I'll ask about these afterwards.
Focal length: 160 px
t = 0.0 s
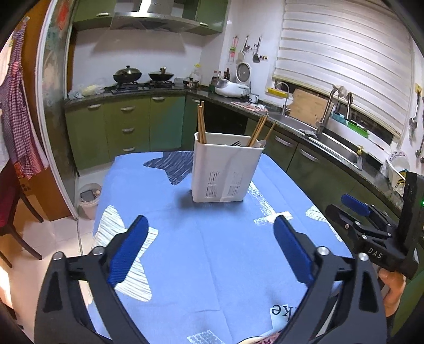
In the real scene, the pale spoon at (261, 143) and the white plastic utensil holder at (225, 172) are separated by 10.0 centimeters, point to point.
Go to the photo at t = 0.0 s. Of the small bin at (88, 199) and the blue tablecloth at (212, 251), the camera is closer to the blue tablecloth.
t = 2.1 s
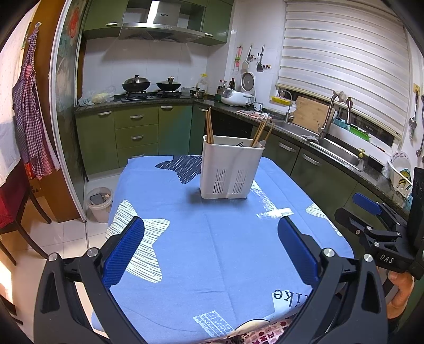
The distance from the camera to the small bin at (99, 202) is 101.9 centimeters.
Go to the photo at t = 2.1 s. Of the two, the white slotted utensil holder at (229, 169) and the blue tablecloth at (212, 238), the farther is the white slotted utensil holder.
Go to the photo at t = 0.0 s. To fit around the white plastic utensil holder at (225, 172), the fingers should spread 13.6 centimeters.
